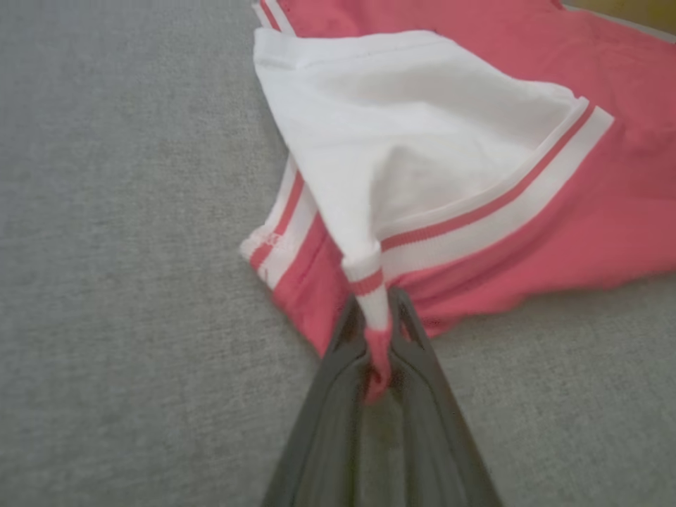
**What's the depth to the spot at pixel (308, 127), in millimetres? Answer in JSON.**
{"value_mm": 120}

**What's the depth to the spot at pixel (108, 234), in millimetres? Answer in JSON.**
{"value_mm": 110}

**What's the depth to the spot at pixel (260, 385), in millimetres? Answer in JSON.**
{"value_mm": 96}

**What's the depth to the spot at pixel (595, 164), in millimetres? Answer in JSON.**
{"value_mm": 135}

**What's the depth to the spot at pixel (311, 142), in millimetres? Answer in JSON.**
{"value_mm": 114}

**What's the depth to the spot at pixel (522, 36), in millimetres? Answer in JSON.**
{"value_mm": 192}

